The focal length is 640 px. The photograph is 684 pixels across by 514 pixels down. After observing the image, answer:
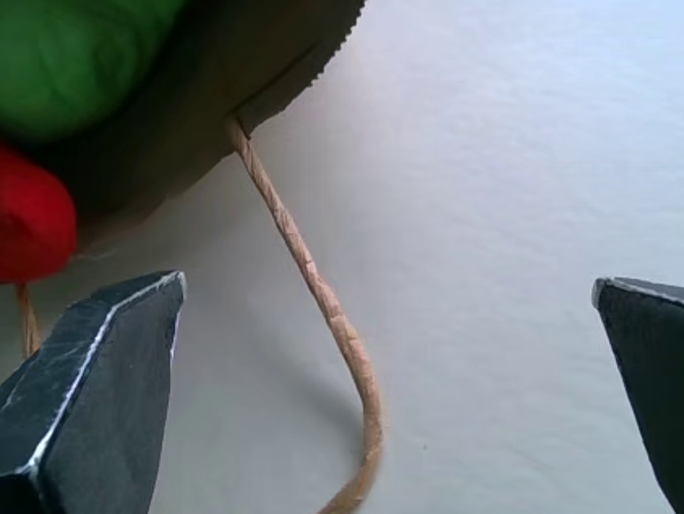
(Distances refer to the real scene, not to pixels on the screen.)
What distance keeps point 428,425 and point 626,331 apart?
0.061 metres

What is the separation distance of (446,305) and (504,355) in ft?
0.065

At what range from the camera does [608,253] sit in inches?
6.19

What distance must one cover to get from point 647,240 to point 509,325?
4.0cm

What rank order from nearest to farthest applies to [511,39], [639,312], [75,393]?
[75,393], [639,312], [511,39]

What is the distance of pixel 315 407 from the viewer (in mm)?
154

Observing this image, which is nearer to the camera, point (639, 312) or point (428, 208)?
point (639, 312)

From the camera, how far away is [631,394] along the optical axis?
95 mm

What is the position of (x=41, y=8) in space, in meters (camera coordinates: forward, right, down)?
(0.184, -0.089, -0.073)

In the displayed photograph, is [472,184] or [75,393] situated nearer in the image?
[75,393]

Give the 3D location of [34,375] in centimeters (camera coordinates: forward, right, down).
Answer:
(6.6, -3.1, 1.2)

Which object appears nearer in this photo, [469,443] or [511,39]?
[469,443]

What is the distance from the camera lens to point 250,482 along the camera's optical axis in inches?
5.82

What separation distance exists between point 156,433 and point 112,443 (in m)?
0.016

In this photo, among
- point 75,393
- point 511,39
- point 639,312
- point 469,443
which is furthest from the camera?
point 511,39

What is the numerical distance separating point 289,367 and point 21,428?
104 millimetres

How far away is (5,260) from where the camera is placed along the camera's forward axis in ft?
0.495

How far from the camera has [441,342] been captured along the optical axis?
155mm

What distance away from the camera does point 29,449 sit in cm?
5.8

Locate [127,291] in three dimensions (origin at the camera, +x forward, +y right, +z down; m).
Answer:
(0.085, -0.028, 0.004)

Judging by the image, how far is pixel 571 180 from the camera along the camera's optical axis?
0.564 ft

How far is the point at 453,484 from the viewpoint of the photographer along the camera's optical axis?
136mm

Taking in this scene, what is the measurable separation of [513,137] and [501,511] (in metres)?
0.104
